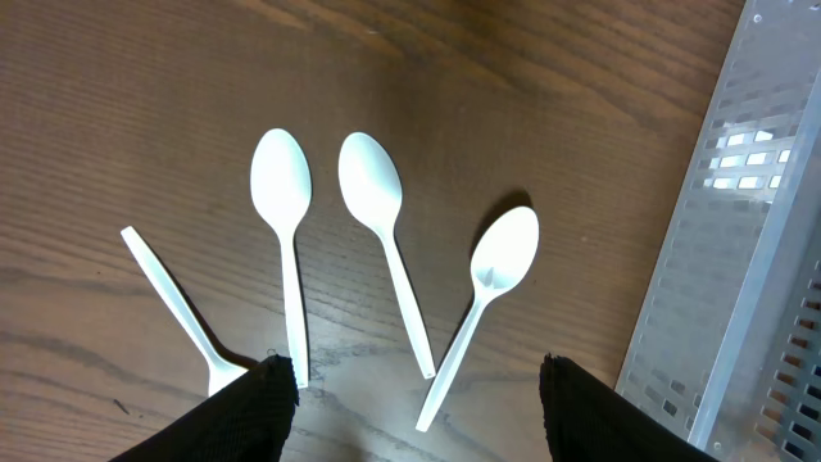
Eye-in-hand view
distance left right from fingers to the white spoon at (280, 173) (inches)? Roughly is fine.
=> left: 3
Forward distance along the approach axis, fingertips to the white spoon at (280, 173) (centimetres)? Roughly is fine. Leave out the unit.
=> 18
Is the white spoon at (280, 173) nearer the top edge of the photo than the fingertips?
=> yes
